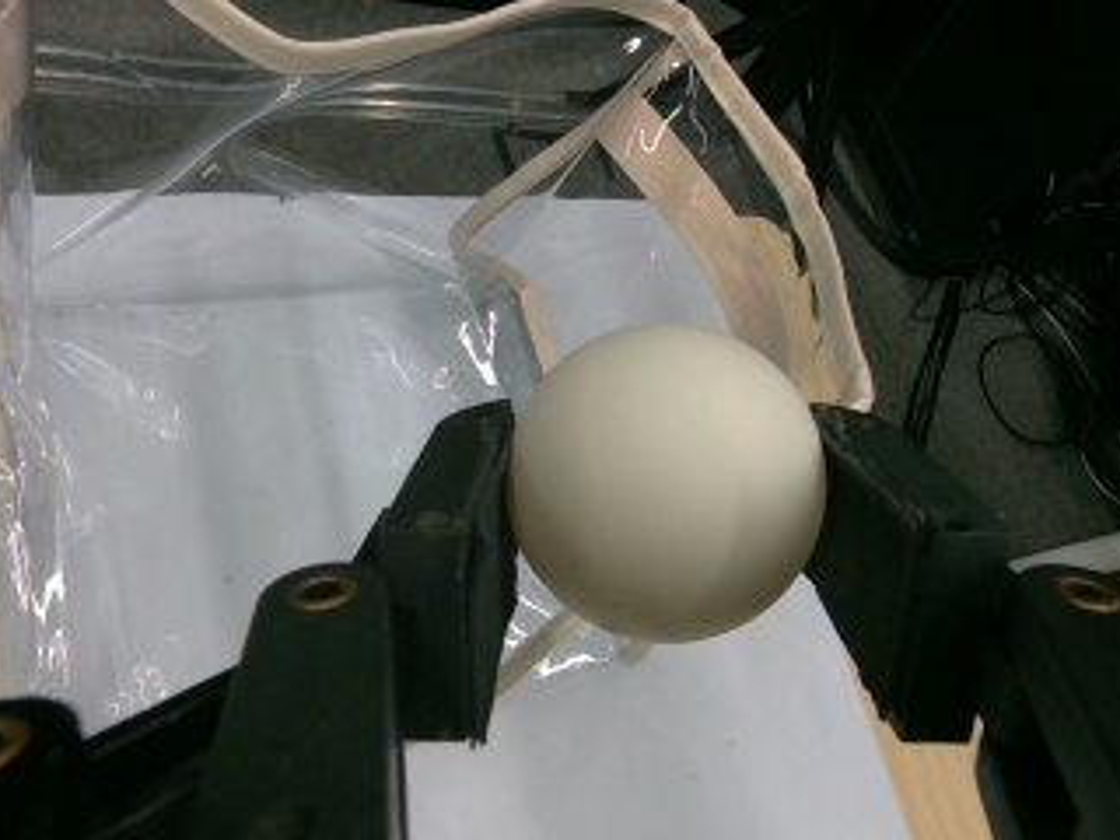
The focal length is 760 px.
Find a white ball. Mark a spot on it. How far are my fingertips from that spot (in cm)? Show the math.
Where the fingertips would meet: pixel (656, 477), depth ≈ 11.2 cm
White ball: pixel (666, 460), depth ≈ 8.5 cm
Ahead = object depth − fingertip depth = 8.5 − 11.2 = -2.7 cm
Right of the fingertips ≈ -0.1 cm
Down from the fingertips ≈ -0.4 cm
Distance = √(ahead² + right² + down²) = √((-2.7)² + (-0.1)² + (-0.4)²) = 2.7 cm
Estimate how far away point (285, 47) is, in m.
0.193
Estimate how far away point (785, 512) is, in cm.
8.7
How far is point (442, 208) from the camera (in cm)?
41.9
